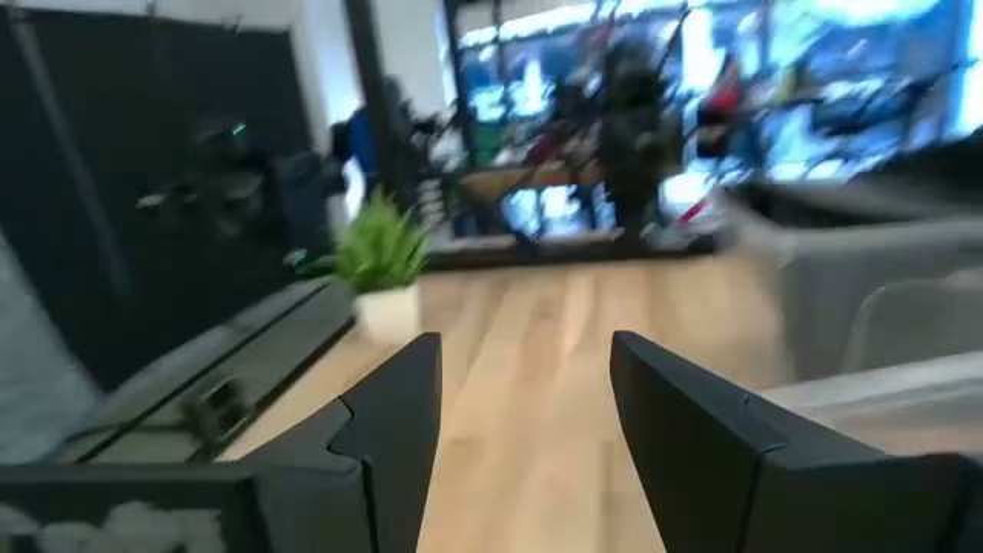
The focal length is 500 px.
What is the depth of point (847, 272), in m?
0.313
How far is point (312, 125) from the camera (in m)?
3.872
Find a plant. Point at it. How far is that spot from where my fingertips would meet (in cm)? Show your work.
Where the fingertips would meet: pixel (539, 362), depth: about 10.9 cm
Plant: pixel (380, 260), depth: about 55.4 cm
Ahead = object depth - fingertip depth = 55.4 - 10.9 = 44.5 cm
Right of the fingertips: about -13.3 cm
Down from the fingertips: about -3.7 cm
Total distance = sqrt(ahead^2 + right^2 + down^2) = sqrt(44.5^2 + (-13.3)^2 + (-3.7)^2) = 46.6 cm
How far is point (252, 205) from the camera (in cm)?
81.2
